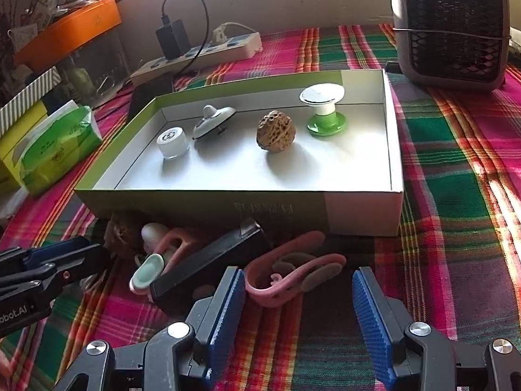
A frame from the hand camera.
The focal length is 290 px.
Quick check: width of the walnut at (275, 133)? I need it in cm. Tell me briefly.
Something like 2.8cm.
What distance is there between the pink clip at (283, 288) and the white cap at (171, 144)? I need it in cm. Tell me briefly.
Looks like 17.4cm.
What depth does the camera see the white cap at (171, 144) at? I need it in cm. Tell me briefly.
I'd estimate 23.4cm.
